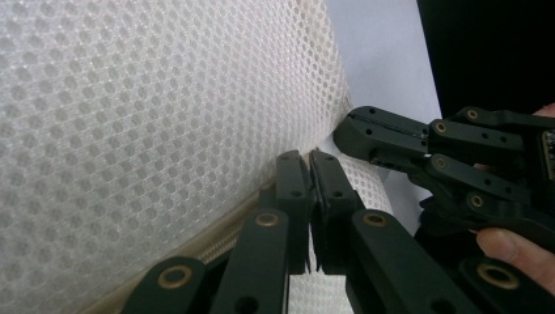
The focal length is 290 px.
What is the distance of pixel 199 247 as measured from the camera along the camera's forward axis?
0.269 ft

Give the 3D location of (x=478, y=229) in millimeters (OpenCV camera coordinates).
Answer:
(98, 35, 138)

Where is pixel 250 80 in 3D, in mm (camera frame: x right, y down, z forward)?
(-11, -30, 113)

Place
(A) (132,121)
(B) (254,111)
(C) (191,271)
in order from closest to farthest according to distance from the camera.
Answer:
(C) (191,271), (A) (132,121), (B) (254,111)

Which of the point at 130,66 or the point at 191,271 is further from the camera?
the point at 130,66

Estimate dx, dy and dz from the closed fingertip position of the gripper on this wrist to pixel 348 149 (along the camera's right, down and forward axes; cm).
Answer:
(2.4, -1.1, 2.3)

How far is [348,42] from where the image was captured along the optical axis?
178mm

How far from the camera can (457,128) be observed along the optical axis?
0.138 m

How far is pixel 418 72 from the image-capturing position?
0.803 feet

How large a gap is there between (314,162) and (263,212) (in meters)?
0.033

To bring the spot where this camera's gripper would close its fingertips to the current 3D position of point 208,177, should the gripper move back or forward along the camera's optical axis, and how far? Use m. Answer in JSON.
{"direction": "back", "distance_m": 0.027}

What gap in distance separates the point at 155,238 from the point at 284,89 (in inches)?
3.09

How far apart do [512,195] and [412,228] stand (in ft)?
0.334

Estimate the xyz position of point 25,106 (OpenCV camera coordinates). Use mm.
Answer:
(-61, -12, 68)

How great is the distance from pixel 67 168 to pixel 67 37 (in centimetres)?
3.5

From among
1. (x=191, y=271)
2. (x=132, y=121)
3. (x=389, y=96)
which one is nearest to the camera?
(x=191, y=271)

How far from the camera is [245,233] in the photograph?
0.217ft

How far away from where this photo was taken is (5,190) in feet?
0.209

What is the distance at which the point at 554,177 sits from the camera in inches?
4.90

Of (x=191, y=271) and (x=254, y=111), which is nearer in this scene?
(x=191, y=271)

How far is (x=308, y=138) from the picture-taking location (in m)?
0.118

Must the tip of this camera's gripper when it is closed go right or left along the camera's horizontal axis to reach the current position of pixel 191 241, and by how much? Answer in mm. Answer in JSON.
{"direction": "left", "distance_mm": 34}

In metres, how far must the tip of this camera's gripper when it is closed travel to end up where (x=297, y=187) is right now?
0.031

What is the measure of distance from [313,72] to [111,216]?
10.2 cm

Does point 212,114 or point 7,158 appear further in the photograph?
point 212,114

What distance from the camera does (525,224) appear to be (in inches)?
4.72

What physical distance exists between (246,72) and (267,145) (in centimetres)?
3.4
